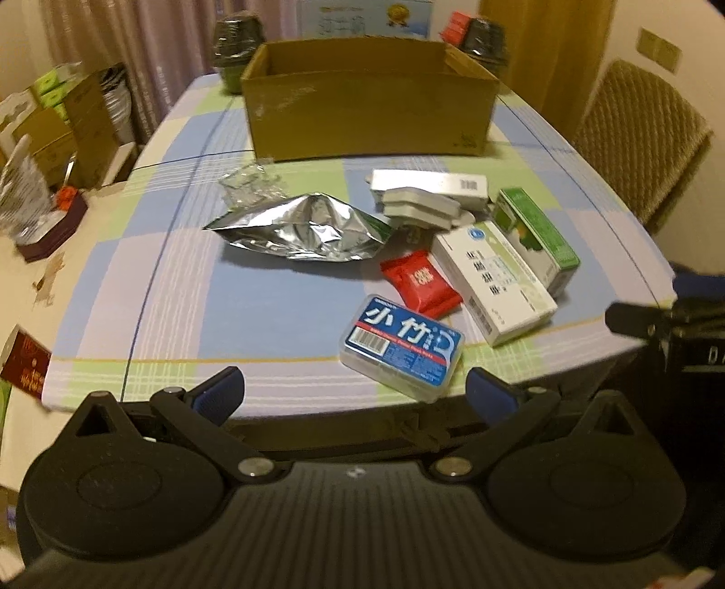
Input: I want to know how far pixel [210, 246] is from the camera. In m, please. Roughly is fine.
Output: ~0.34 m
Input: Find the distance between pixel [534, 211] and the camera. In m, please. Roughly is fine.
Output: ~0.30 m
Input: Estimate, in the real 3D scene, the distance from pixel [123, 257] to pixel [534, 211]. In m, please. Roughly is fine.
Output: ~0.45 m
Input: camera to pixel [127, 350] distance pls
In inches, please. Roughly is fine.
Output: ~10 in
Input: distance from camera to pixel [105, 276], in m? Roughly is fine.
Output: ~0.31 m
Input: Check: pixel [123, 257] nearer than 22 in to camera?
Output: Yes
